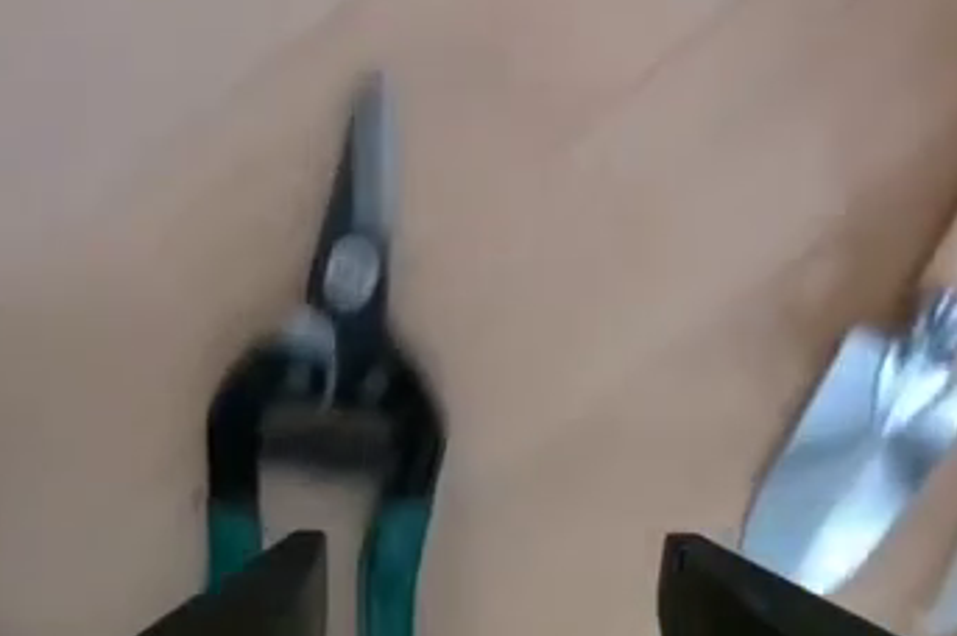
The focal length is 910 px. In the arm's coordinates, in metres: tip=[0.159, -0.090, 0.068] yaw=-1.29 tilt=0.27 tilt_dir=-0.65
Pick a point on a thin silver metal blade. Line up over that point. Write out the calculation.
Thin silver metal blade: pixel (891, 405)
Where the gripper would land: (376, 437)
Gap right in the picture ~ 0.116 m
Gap up in the picture ~ 0.003 m
Picture right, in the arm's axes = (cos(yaw), sin(yaw)) = (cos(-1.29), sin(-1.29)) = (0.277, -0.961)
Picture up, in the arm's axes = (-sin(yaw), cos(yaw)) = (0.961, 0.277)
Move = gap right * picture right + gap up * picture up = 0.116 * (0.277, -0.961) + 0.003 * (0.961, 0.277) = (0.035, -0.111) m
New position = tip + move = (0.159, -0.090) + (0.035, -0.111) = (0.194, -0.201) m
Length of the move = sqrt(0.035**2 + (-0.111)**2) = 0.116 m
Lined up before moving (within 0.02 m)? 0.116 >= 0.02, so no
